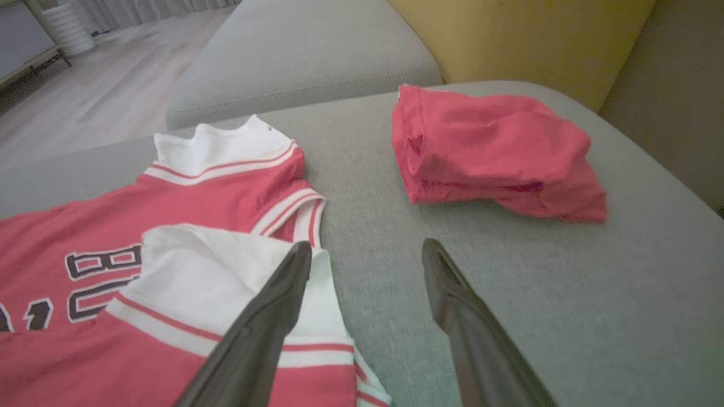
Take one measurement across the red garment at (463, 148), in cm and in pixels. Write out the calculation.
True span ~ 14.8 cm
Edge pixels: (392, 140), (588, 163)
Apparent span = sqrt((588 - 392)**2 + (163 - 140)**2) = 197 px
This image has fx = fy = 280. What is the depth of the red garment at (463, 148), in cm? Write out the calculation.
Depth = focal length * true span / apparent span = 280 * 14.8 / 197 = 21.0 cm
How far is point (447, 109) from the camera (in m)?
0.228
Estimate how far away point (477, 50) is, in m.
0.478
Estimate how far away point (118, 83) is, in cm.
163.3
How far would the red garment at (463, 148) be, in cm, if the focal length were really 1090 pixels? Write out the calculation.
Depth = focal length * true span / apparent span = 1090 * 14.8 / 197 = 81.9 cm
